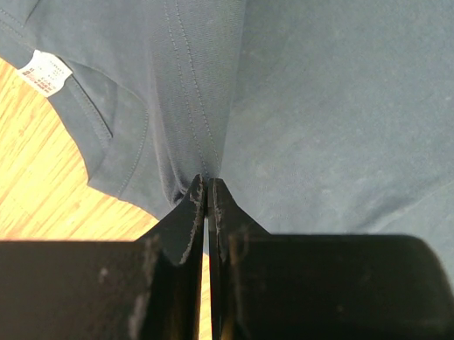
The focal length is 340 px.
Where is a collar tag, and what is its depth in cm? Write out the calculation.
Pixel: (45, 72)
Edge pixels: (30, 60), (62, 86)
Span in the image = sqrt((62 - 30)^2 + (86 - 60)^2) = 41 px
Real span: about 2.8 cm
Depth = focal length * real span / span in the image = 340 * 2.8 / 41 = 23.2 cm
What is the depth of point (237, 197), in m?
0.23
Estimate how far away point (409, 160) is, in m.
0.20
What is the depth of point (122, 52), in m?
0.21
